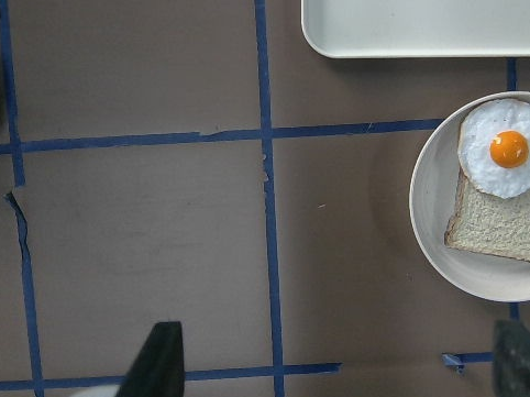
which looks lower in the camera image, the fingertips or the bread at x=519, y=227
the fingertips
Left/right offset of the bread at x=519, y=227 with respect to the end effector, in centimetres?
20.3 centimetres right
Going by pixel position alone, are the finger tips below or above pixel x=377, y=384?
above
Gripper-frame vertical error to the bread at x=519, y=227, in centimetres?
5.0 centimetres down
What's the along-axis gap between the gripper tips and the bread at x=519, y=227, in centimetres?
32.3 centimetres
